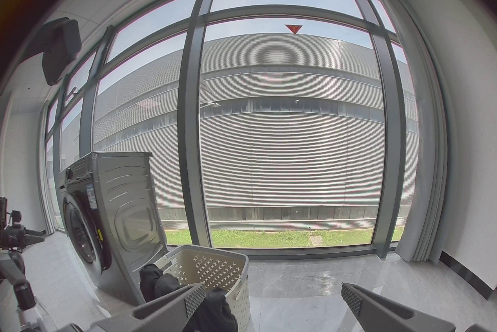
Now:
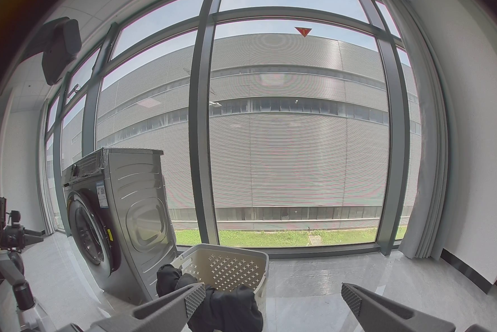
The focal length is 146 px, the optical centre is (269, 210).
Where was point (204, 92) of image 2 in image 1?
[193, 95]
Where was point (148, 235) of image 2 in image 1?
[138, 234]
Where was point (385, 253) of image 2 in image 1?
[381, 255]
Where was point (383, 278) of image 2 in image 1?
[378, 282]
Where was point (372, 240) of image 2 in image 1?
[368, 241]
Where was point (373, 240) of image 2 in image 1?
[369, 241]
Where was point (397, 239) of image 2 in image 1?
[393, 241]
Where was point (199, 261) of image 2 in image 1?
[184, 262]
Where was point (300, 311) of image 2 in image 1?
[286, 315]
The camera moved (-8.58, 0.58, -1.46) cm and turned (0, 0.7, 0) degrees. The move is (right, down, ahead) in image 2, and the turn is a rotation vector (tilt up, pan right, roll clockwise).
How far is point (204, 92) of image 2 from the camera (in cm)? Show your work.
Same point in image 1: (193, 95)
Lens distortion: too large to triangulate
Depth by eye ≈ 78.1 cm
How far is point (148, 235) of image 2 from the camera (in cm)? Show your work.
Same point in image 1: (138, 234)
Lens distortion: too large to triangulate
Depth by eye ≈ 61.8 cm
